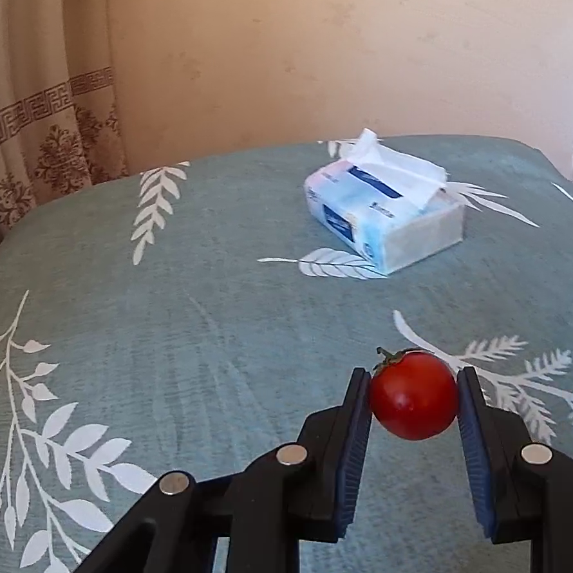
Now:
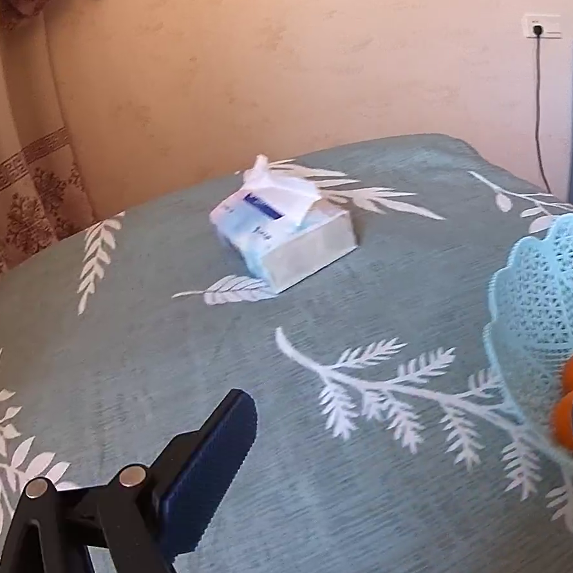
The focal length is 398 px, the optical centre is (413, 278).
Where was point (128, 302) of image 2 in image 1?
[201, 260]
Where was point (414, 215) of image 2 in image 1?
[510, 217]
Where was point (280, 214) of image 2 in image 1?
[398, 194]
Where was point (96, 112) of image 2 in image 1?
[146, 58]
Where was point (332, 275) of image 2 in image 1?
[443, 265]
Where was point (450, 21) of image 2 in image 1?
[514, 30]
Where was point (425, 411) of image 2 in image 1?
[555, 407]
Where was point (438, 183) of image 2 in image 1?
[525, 190]
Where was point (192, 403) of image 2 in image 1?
[302, 383]
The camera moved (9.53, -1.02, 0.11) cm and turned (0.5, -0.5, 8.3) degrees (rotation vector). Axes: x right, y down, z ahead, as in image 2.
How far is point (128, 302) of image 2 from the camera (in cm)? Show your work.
Same point in image 1: (201, 260)
Lens distortion: too large to triangulate
Depth by eye ≈ 31.8 cm
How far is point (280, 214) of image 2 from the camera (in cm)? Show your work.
Same point in image 1: (398, 194)
Lens distortion: too large to triangulate
Depth by eye ≈ 32.4 cm
